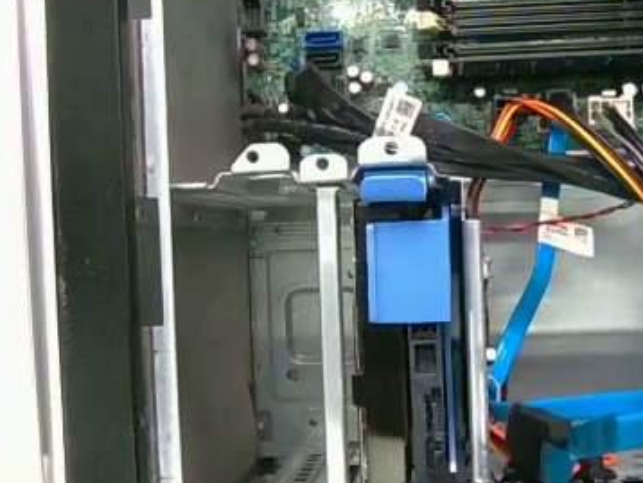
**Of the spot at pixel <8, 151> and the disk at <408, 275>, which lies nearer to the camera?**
The disk at <408, 275>.

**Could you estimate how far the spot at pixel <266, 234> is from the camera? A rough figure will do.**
35 centimetres.

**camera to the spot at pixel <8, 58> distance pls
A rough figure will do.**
38 centimetres.

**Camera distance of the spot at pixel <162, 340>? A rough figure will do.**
18 centimetres.

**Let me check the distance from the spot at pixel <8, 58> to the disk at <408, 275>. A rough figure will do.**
28 centimetres.

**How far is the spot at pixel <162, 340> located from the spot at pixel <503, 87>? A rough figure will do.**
20 centimetres.

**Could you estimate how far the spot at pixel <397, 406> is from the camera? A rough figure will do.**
19 centimetres.

